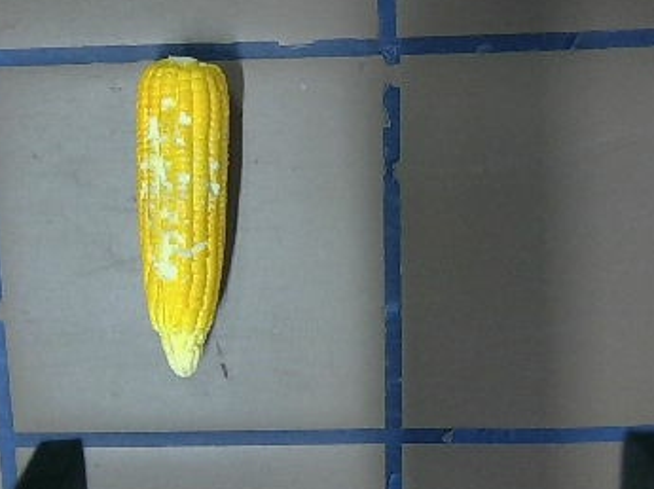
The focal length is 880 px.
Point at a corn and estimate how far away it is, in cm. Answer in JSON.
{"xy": [182, 91], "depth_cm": 45.6}
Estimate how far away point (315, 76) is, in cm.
49.9
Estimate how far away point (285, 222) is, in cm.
51.5
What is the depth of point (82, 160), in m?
0.513
